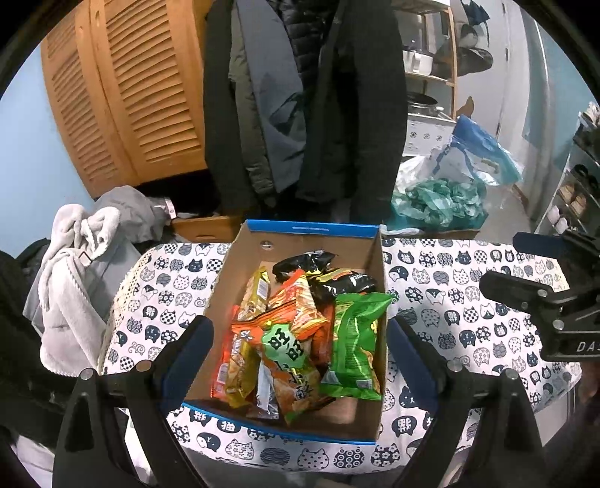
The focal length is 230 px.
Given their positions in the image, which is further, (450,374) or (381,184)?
(381,184)

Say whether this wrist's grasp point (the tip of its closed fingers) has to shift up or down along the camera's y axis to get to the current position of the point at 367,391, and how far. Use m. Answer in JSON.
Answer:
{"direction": "down", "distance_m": 0.110}

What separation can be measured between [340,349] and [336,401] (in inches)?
4.90

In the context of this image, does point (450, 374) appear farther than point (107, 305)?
No

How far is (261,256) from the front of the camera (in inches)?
17.83

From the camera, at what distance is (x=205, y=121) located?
497 mm

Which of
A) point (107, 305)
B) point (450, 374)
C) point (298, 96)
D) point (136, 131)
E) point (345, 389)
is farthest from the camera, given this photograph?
point (136, 131)

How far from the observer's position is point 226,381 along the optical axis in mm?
260

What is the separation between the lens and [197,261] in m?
0.487

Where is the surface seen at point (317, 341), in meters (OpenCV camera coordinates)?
(0.025, 0.116, 0.287)

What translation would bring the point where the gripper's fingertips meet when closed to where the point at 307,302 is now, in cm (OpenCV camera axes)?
(1.3, 3.6, 19.2)

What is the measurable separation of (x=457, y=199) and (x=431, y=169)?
0.172 metres

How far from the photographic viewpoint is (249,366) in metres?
0.265

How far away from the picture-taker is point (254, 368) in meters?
0.272

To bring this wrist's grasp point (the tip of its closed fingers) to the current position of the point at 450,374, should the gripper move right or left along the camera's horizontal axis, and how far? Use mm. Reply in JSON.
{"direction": "right", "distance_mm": 56}

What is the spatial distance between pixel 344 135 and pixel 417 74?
37.4cm

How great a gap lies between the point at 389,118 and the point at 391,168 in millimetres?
116

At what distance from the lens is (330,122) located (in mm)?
533

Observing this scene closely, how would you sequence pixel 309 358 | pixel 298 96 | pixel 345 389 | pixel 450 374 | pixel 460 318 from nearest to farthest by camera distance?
pixel 450 374
pixel 345 389
pixel 309 358
pixel 460 318
pixel 298 96

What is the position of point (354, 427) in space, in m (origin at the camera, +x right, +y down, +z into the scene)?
(0.078, 0.245, 0.249)

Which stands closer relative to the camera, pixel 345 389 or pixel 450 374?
pixel 450 374

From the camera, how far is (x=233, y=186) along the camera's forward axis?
1.992 feet

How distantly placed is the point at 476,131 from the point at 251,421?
2.264ft

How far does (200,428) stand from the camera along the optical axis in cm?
25.1

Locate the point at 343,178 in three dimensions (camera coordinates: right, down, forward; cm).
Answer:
(13.2, -21.9, 64.3)

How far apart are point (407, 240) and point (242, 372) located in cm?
39.4

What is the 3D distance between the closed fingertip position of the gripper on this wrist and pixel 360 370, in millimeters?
132
